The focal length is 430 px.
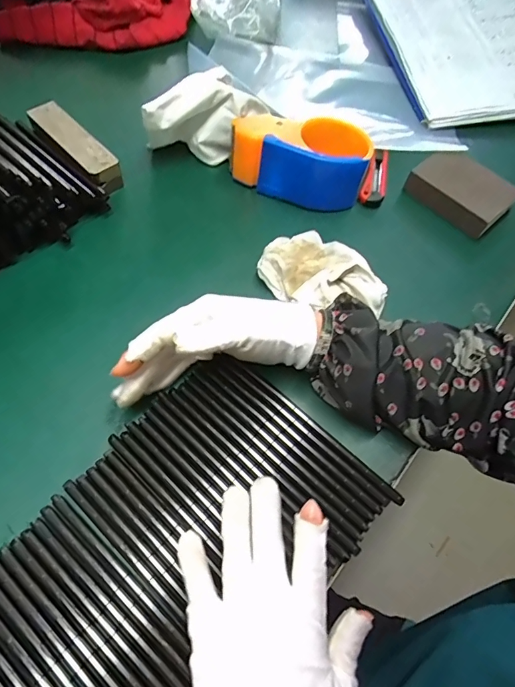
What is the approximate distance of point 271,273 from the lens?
15.20 inches

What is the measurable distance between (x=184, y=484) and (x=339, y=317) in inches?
6.42

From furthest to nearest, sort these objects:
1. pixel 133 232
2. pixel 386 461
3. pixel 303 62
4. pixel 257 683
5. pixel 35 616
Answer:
pixel 303 62, pixel 133 232, pixel 386 461, pixel 35 616, pixel 257 683

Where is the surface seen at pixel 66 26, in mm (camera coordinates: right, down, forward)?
(-242, -402, 547)

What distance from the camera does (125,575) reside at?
10.83 inches

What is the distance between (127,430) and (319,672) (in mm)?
193

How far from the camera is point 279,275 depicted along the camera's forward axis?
0.384 meters

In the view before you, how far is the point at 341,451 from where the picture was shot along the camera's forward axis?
322 mm

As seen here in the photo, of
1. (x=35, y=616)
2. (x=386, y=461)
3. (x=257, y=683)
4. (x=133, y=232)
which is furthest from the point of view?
(x=133, y=232)

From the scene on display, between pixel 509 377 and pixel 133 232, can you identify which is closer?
pixel 509 377

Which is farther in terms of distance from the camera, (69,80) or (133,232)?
(69,80)

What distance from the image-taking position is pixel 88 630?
260 millimetres

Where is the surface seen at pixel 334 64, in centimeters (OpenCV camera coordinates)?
(10.5, -38.2, 59.0)

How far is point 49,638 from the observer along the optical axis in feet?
0.844

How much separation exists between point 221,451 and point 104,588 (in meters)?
0.112

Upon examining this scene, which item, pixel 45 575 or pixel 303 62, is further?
pixel 303 62

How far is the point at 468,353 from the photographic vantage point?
298 millimetres

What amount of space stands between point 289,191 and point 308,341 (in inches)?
8.34

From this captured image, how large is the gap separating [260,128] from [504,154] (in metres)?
0.353

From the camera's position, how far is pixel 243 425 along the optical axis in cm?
32.8

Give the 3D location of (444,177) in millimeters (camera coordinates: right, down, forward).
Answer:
(195, -173, 448)

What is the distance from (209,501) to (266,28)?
627 mm

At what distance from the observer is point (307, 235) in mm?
411
